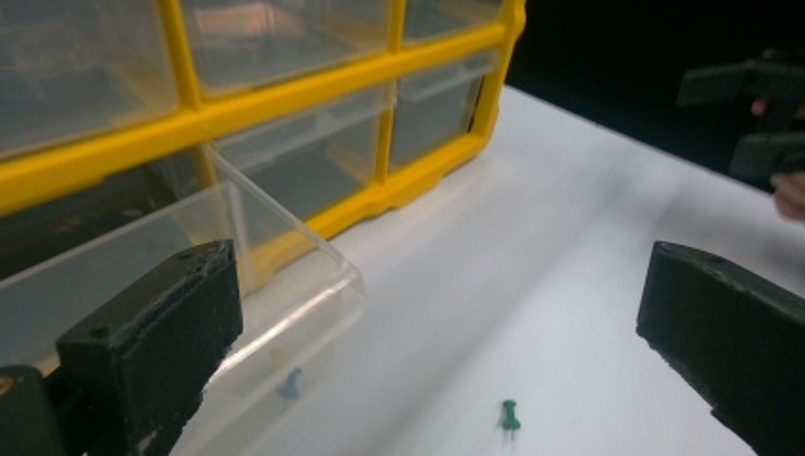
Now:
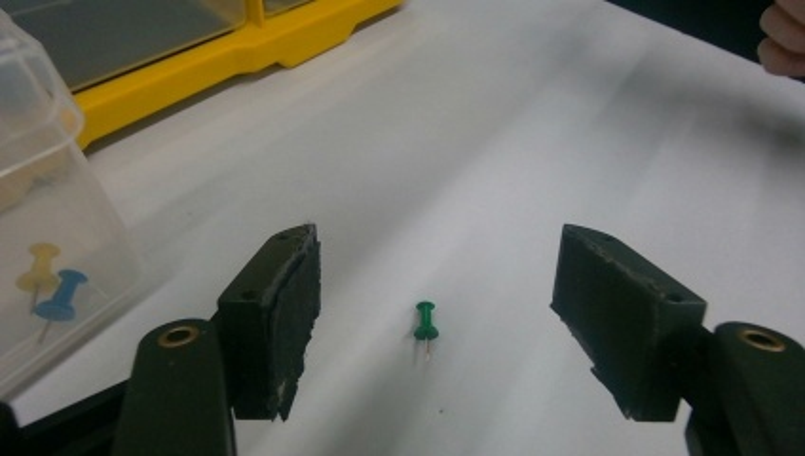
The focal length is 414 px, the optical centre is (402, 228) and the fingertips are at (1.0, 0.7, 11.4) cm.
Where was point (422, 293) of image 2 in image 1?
[506, 393]
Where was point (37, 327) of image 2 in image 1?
[280, 405]
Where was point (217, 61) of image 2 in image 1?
[353, 211]
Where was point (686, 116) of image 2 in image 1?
[719, 246]
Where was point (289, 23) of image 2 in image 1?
[401, 180]
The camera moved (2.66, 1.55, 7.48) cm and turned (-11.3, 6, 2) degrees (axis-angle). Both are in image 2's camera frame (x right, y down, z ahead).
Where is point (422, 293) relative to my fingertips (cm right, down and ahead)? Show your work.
Match in image 1: (506, 393)
Lens distortion: small
Without the rotation = (506, 393) rotated by (11.3, -6, -2) degrees = (460, 299)
Disparity in x = 460 - 422 = 38 px
Pixels from centre = 460 - 402 = 58 px
Depth = (focal length × move right - pixels from centre × move ahead) / disparity = (414 × 2.66 - 58 × 7.48) / 38 = (1101.24 - 433.84) / 38 = 667.4 / 38 = 17.6 cm
Right of the camera = (x - centre x) × depth / focal length = (422 - 402) × 17.6 / 414 = 0.9 cm
Down from the camera = (y - centre y) × depth / focal length = (293 - 228) × 17.6 / 414 = 2.8 cm
From the fingertips = (right, down, depth) - fingertips = (0.9, 2.8, 17.6) - (1.0, 0.7, 11.4) = (-0.1, 2.1, 6.2) cm
Would the fingertips close on that exact spot? no
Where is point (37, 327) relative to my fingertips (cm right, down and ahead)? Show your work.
Match in image 1: (280, 405)
Lens distortion: small
Without the rotation = (280, 405) rotated by (11.3, -6, -2) degrees = (245, 324)
Disparity in x = 245 - 37 = 208 px
Pixels from centre = 245 - 402 = -157 px
Depth = (focal length × move right - pixels from centre × move ahead) / disparity = (414 × 2.66 - (-157) × 7.48) / 208 = (1101.24 - (-1174.36)) / 208 = 2275.6 / 208 = 10.9 cm
Right of the camera = (x - centre x) × depth / focal length = (37 - 402) × 10.9 / 414 = -9.6 cm
Down from the camera = (y - centre y) × depth / focal length = (327 - 228) × 10.9 / 414 = 2.6 cm
From the fingertips = (right, down, depth) - fingertips = (-9.6, 2.6, 10.9) - (1.0, 0.7, 11.4) = (-10.6, 1.9, -0.5) cm
Would the fingertips close on that exact spot? no
